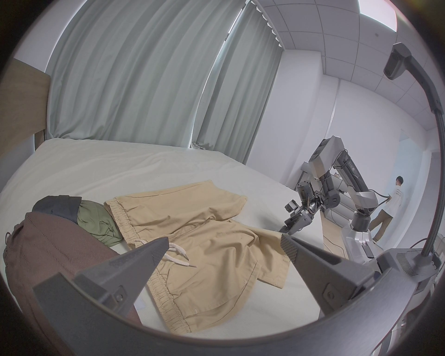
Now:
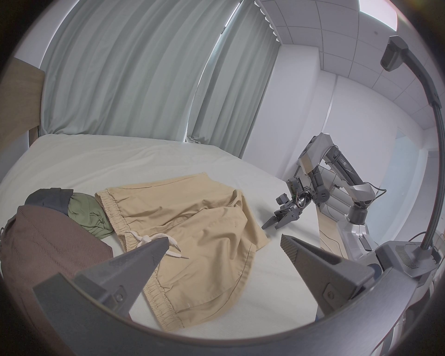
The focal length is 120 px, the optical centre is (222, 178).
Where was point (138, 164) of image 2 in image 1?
[145, 171]
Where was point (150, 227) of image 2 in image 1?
[159, 235]
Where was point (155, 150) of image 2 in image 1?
[161, 157]
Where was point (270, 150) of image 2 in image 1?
[274, 155]
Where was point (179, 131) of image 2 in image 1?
[184, 137]
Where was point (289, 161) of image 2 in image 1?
[293, 166]
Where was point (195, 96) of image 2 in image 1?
[200, 103]
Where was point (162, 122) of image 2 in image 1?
[168, 128]
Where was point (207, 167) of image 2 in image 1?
[212, 174]
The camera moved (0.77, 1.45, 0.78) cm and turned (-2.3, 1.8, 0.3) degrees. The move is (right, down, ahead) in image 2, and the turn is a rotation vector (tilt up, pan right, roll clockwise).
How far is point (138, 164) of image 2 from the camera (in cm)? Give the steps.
In image 1: (145, 171)
Lens distortion: too large to triangulate
Depth ≈ 48.3 cm
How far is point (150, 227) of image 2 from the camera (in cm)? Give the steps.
In image 1: (159, 235)
Lens distortion: too large to triangulate
Depth ≈ 21.8 cm
